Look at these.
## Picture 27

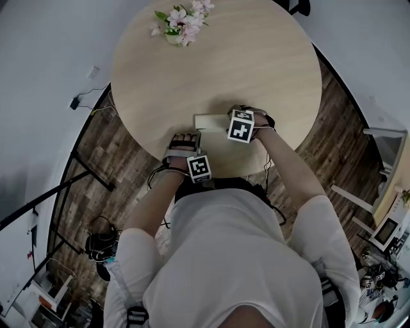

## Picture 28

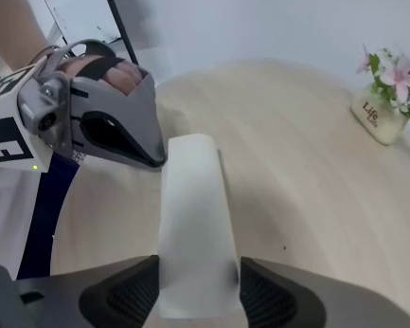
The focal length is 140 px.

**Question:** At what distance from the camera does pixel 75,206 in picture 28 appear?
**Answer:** Roughly 15.8 cm.

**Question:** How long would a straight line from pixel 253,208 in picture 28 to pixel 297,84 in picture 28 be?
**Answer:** Roughly 31.9 cm.

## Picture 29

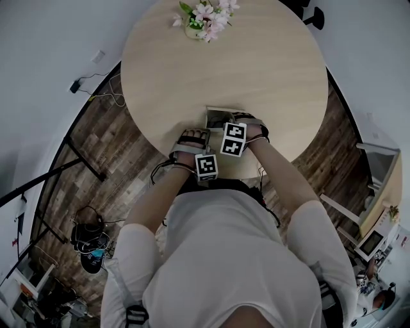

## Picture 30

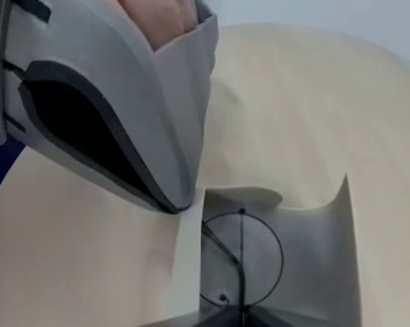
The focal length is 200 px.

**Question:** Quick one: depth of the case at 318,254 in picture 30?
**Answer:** Roughly 10.8 cm.

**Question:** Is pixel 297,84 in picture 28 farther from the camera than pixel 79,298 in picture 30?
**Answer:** Yes.

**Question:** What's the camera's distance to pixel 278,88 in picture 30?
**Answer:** Roughly 19.9 cm.

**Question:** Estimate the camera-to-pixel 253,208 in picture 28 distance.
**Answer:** Roughly 13.9 cm.

